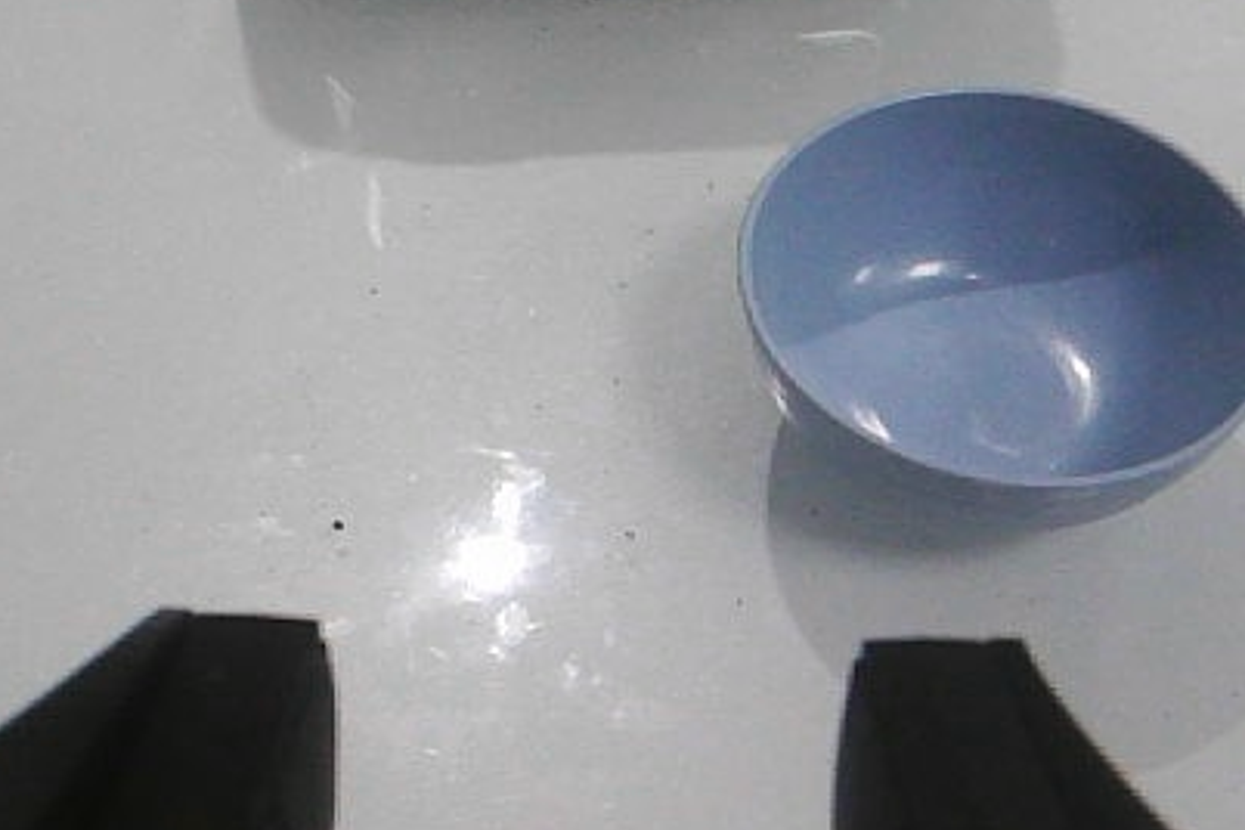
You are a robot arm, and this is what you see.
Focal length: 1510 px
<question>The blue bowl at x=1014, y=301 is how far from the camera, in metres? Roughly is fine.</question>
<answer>0.44 m</answer>
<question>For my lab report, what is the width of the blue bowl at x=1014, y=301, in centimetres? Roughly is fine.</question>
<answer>13 cm</answer>
